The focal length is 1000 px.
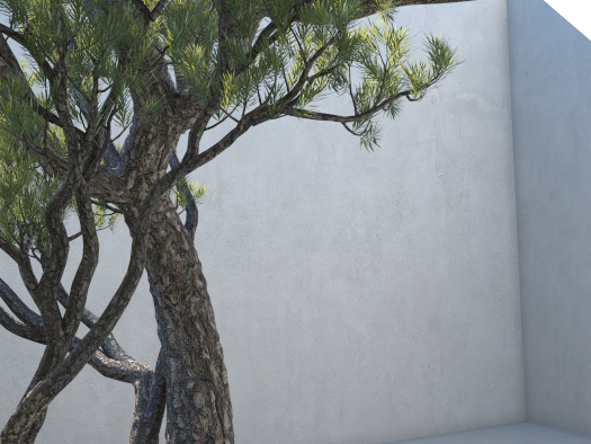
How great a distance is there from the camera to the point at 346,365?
5.48m

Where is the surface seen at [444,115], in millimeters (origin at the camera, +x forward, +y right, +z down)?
(5808, 869, -622)

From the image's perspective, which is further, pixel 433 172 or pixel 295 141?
pixel 433 172

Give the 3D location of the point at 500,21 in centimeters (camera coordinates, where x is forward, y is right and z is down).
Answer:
(601, 124, -121)

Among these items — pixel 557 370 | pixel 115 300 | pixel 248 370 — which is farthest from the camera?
pixel 557 370

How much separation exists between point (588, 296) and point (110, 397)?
8.62 feet

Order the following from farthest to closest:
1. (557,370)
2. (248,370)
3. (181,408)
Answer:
1. (557,370)
2. (248,370)
3. (181,408)

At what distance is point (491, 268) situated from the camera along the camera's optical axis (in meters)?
5.93

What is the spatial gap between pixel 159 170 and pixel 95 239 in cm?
50

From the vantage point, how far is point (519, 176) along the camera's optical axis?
5.98 m

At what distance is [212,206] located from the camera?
17.0 ft

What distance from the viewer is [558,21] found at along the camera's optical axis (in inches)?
221

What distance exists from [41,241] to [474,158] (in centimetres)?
391

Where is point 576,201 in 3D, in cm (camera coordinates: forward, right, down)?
(553, 157, -12)

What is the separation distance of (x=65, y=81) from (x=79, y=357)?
417 mm

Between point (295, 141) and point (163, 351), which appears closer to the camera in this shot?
point (163, 351)

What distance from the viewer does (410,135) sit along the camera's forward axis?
225 inches

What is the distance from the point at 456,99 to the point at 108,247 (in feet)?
7.38

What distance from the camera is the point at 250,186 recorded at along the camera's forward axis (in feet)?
17.3

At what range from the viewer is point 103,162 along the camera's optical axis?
2304mm

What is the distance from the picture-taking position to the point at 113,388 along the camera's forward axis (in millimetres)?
4918

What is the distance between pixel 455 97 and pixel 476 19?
1.65 feet

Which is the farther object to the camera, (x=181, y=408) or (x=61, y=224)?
(x=181, y=408)
